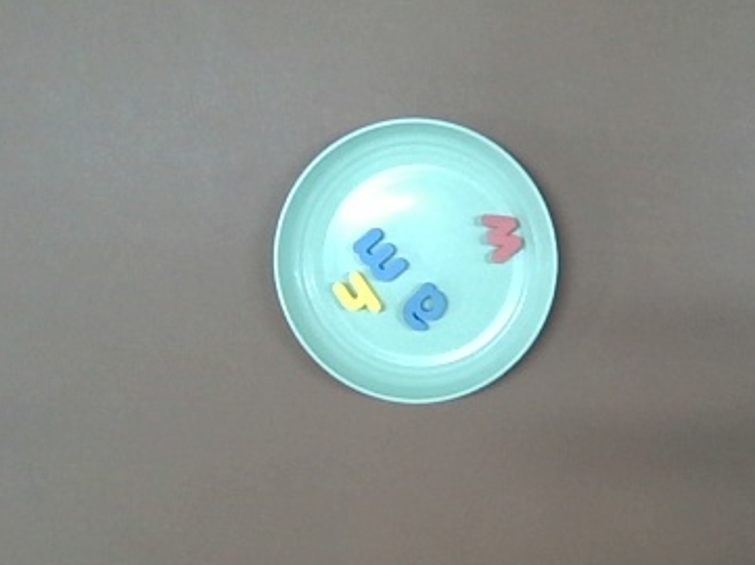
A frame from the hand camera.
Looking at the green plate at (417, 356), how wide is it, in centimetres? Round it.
20
